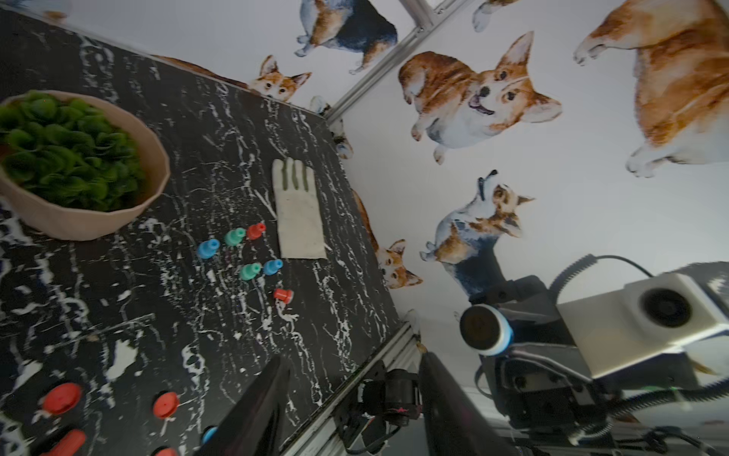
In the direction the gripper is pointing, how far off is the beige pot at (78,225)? 17.8 cm
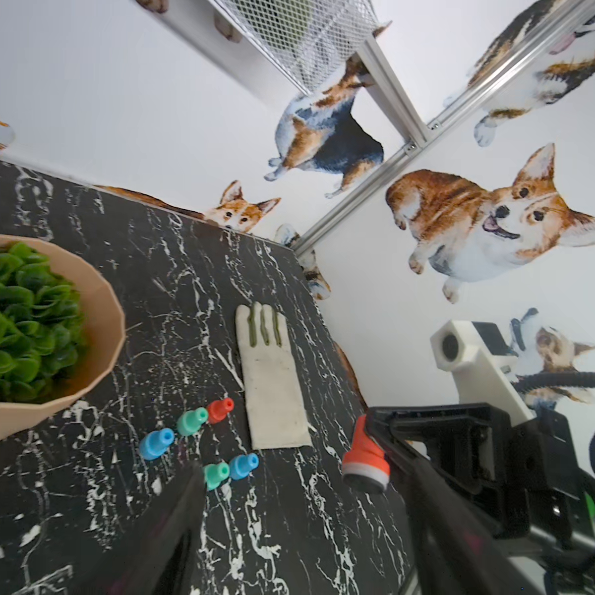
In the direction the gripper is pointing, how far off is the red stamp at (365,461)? 7.1 cm
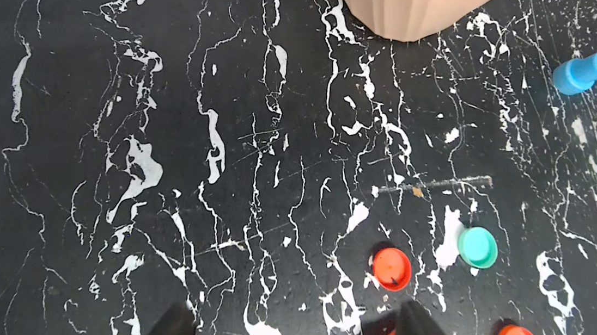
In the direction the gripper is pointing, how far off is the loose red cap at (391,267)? 12.3 cm
